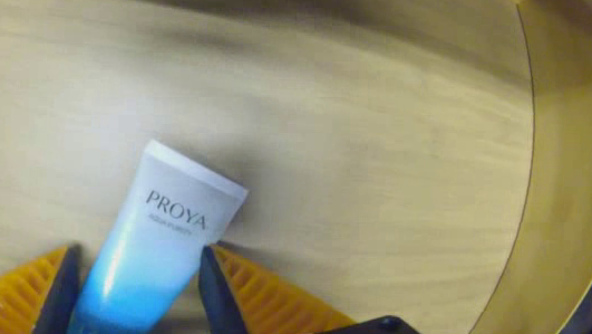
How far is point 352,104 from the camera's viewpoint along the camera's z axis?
18.5cm

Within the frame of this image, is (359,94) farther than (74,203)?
Yes

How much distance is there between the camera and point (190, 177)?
13.5cm

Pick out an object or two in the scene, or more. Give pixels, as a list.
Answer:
- white-to-blue cosmetic tube (158, 229)

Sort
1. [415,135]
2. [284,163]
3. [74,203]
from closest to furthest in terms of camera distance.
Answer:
[74,203] < [284,163] < [415,135]

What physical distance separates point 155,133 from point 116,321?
3.74 inches

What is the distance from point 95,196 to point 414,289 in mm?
190

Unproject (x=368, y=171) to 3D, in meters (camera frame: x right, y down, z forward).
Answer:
(0.038, 0.003, 0.189)

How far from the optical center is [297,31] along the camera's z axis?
0.566 feet

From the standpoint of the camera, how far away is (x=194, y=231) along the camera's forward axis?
13.9cm

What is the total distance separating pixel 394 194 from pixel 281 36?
11.1 centimetres

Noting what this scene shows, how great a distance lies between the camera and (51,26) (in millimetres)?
129

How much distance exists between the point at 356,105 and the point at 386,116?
2.0 centimetres

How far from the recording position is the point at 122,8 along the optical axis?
0.463 ft

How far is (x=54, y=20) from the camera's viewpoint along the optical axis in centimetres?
12.9

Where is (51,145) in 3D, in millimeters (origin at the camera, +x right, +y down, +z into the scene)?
(-104, -9, 132)

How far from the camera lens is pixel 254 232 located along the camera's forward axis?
6.54 inches

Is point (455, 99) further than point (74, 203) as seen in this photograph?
Yes
